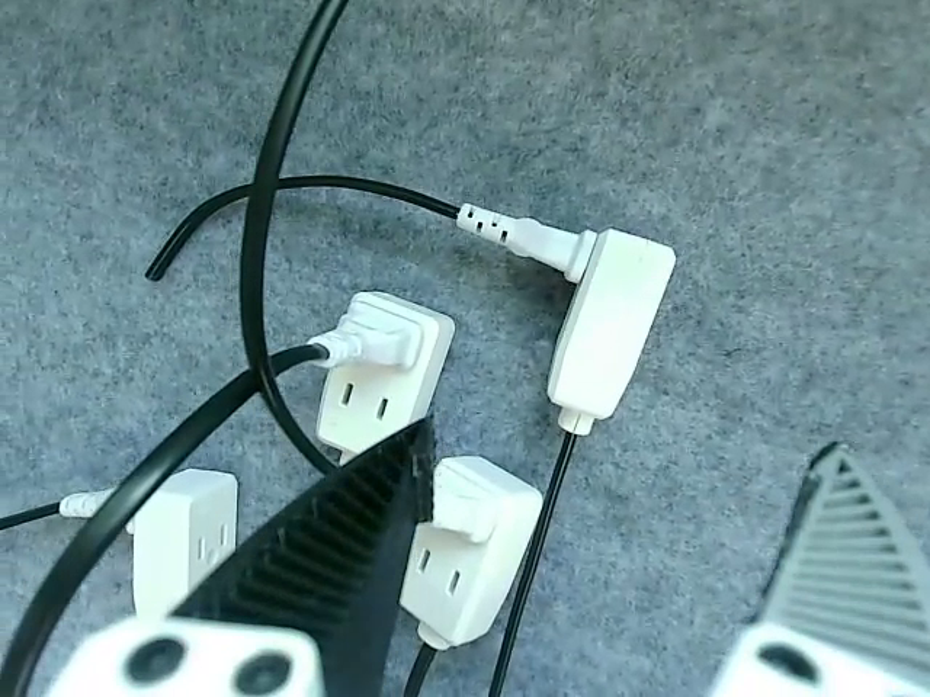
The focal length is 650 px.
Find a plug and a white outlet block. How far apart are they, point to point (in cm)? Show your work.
Plug: at (467, 555), depth ≈ 17.7 cm
White outlet block: at (185, 526), depth ≈ 19.6 cm
Offset across the image ≈ 8.4 cm
Depth offset = 19.6 − 17.7 = 1.9 cm
Total distance = √(offset across the image² + depth offset²) = √(8.4² + 1.9²) = 8.6 cm
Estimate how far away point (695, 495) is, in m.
0.19
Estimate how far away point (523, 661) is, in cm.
20.5
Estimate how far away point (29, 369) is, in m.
0.24
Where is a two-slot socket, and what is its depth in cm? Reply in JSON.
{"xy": [425, 558], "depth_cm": 18.4}
